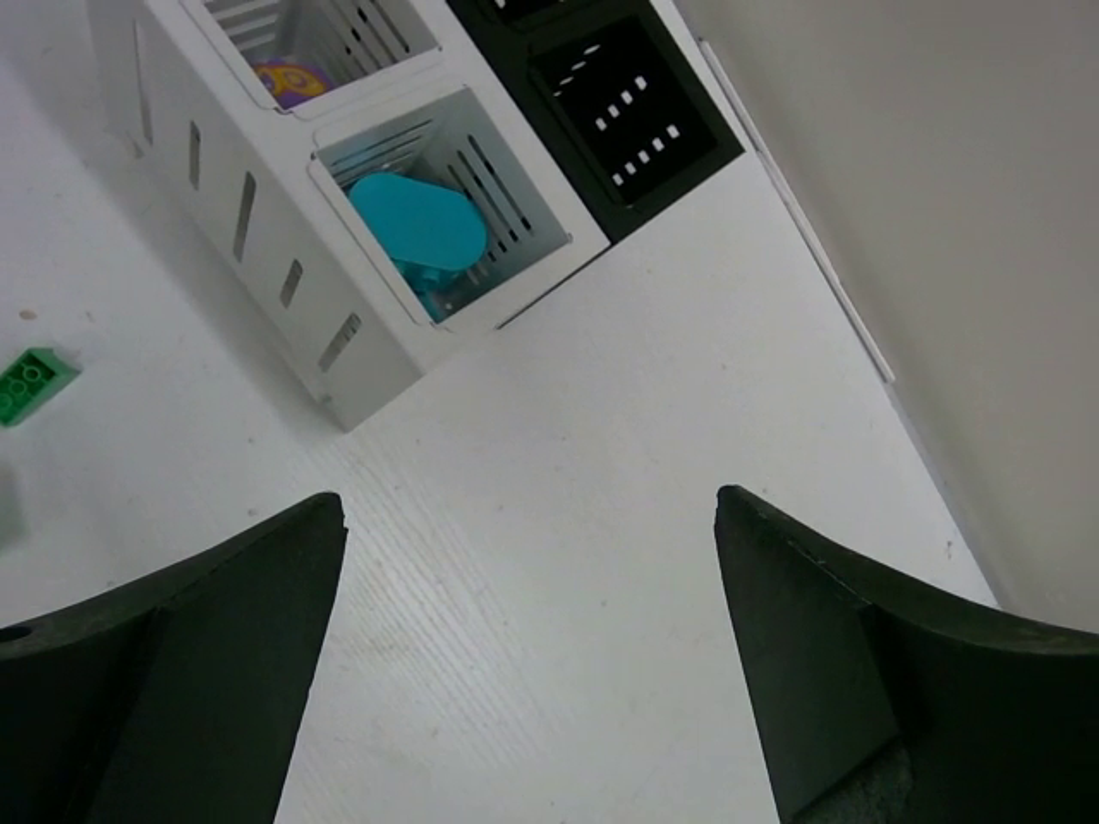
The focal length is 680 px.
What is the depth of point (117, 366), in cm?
31.1
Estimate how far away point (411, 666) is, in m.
0.348
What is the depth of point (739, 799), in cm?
42.6
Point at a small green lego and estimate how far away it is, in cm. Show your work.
Location: (40, 373)
Edges: (9, 368), (43, 402)
Span in the image = √((43 − 9)² + (402 − 368)²) = 48 px
Actual span ≈ 2.0 cm
Distance from the camera = focal length × actual span ÷ span in the image = 680 × 2.0 ÷ 48 = 28.3 cm
